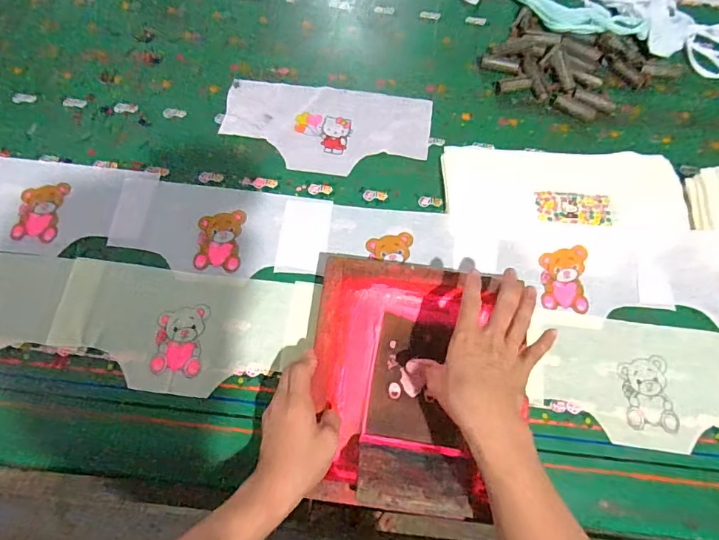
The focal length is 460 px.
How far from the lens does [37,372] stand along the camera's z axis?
0.54 metres

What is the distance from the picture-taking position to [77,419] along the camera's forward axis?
52.8cm

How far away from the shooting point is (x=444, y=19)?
75.3cm

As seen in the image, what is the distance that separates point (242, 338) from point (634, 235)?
1.717 ft

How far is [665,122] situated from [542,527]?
630 mm

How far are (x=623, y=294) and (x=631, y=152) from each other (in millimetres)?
224

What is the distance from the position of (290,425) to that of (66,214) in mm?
429

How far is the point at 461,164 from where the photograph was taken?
648mm

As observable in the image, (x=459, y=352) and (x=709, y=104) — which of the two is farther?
(x=709, y=104)

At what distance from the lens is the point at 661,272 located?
23.90 inches

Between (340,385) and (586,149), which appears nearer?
(340,385)

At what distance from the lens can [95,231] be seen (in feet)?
1.97

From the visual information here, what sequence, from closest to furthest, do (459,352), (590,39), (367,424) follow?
(459,352) → (367,424) → (590,39)

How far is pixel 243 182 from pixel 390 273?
248 mm

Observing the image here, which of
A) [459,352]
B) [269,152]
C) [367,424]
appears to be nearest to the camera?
[459,352]

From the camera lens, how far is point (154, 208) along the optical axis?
61.0cm

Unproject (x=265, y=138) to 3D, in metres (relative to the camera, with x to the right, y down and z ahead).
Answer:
(-0.136, -0.190, 0.658)

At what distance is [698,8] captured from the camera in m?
0.79

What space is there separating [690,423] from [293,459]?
463 millimetres

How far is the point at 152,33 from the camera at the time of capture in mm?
722

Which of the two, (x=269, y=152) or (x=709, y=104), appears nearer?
(x=269, y=152)

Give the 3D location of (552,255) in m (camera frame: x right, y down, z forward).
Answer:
(0.248, -0.019, 0.599)

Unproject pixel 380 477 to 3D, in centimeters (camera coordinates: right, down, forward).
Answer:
(2.0, 20.4, 45.5)
